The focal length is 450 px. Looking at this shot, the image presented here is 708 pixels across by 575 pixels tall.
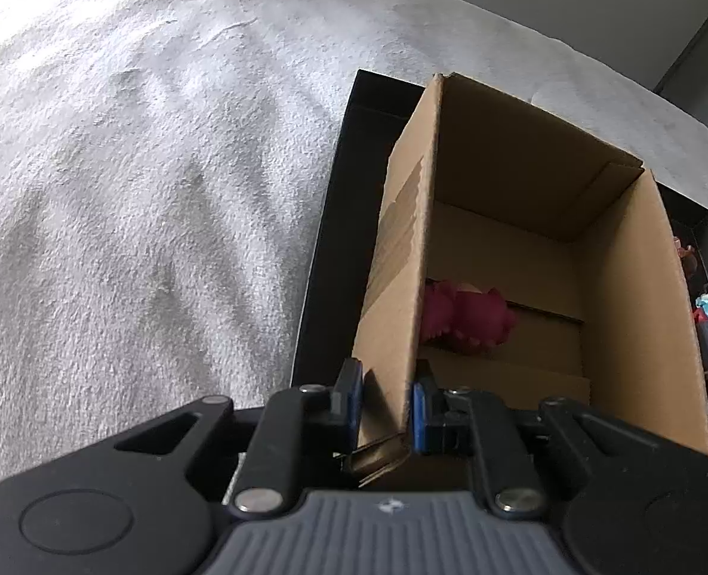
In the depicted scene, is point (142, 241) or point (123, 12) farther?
point (123, 12)

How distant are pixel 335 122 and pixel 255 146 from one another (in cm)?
7.5

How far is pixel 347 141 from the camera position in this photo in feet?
1.04

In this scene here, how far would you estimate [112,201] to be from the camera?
262mm

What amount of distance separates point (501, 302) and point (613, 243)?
0.10 meters

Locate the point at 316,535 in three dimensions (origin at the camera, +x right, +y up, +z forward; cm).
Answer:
(-0.6, -3.4, 5.3)

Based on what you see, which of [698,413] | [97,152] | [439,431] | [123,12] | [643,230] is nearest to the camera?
[439,431]

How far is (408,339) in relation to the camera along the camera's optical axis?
13.7 centimetres

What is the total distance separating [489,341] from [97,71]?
15.63 inches

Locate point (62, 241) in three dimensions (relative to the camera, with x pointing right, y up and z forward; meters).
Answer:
(-0.187, 0.026, 0.239)

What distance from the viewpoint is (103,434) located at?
0.647 feet

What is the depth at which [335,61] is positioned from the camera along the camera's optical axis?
1.329 feet

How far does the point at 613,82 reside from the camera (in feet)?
1.85

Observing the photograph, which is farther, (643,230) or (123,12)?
(123,12)

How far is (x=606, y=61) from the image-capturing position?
1426 millimetres

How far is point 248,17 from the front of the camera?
0.42 meters

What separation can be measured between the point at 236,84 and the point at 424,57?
8.78 inches

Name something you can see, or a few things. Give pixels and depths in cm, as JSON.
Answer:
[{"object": "black tray", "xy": [336, 224], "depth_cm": 27.6}, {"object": "open cardboard box", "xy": [521, 200], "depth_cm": 27.5}, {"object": "white textured cover", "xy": [127, 164], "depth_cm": 27.9}]
